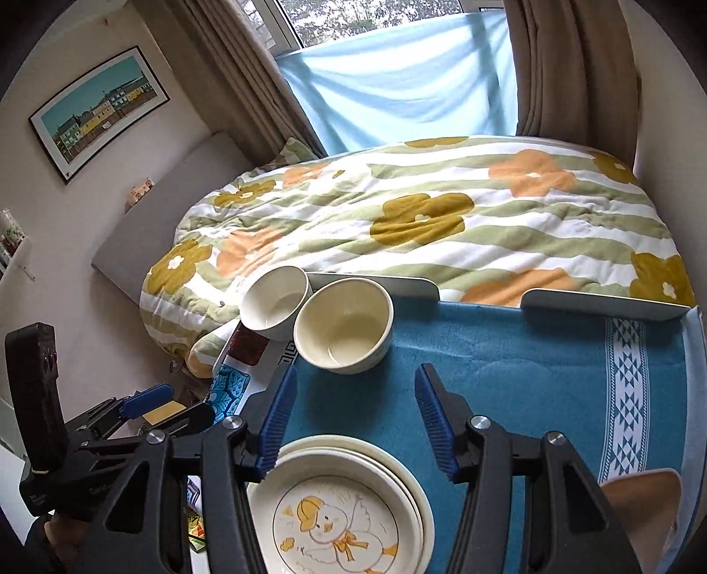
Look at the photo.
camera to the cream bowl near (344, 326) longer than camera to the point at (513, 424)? yes
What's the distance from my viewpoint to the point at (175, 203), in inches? 41.2 inches
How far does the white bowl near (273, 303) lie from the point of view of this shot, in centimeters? 40.0 centimeters
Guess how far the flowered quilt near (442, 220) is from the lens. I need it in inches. 25.9 inches
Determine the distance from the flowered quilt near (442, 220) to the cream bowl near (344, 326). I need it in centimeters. 47.4 centimeters
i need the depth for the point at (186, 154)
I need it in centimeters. 113.1 centimeters
